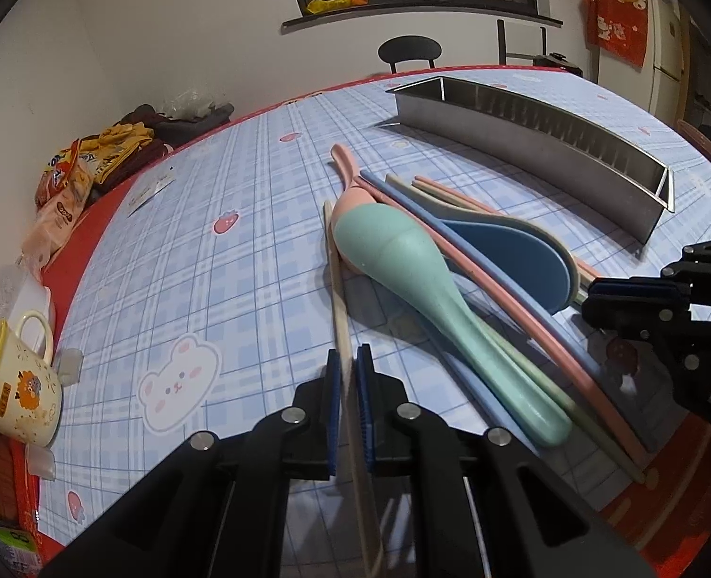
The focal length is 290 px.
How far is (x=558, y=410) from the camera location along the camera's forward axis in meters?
0.093

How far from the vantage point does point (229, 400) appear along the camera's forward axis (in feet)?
0.427

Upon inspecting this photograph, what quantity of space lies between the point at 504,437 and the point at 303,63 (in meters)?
1.314

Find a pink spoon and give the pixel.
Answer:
(348,173)

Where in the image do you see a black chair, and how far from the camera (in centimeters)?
(409, 52), 83.0 centimeters

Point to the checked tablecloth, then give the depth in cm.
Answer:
[206,249], 21.0 cm

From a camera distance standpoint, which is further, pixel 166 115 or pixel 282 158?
pixel 166 115

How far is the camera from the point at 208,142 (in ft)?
1.332

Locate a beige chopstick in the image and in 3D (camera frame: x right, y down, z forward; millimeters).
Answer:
(337,277), at (-10, -6, 163)

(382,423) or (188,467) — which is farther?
(382,423)

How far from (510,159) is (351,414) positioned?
0.227 m

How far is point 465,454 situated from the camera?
2.59 inches

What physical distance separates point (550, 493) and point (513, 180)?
0.215 meters

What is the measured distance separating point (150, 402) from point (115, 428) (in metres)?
0.041

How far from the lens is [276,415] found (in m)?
0.077

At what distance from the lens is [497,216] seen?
126 mm

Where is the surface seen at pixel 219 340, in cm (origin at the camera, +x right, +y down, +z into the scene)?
(-7.9, 3.0, 15.4)

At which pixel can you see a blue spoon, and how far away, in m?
(513, 253), 0.121 m

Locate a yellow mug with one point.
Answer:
(21,391)

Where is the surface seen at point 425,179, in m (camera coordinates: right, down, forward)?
(0.052, -0.081, 0.203)

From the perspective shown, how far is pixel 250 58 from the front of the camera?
840 millimetres

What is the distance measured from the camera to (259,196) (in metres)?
0.240

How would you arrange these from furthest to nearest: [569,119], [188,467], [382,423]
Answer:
[569,119], [382,423], [188,467]
